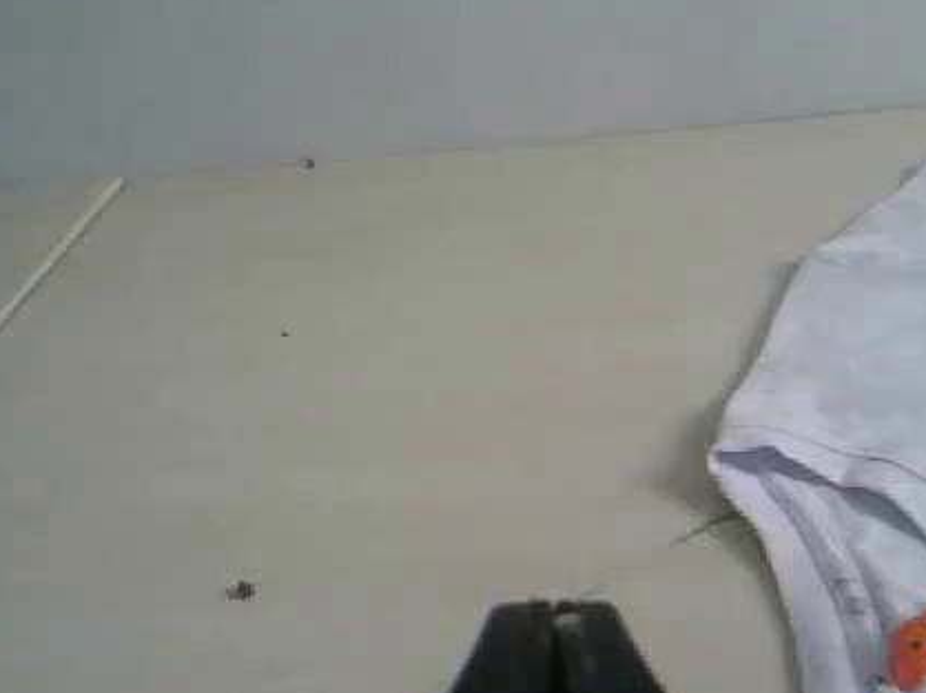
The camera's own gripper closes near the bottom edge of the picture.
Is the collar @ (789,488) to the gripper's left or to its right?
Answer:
Right
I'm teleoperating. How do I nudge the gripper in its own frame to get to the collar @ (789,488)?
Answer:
3.5 inches right, 3.9 inches down and 10.1 inches forward
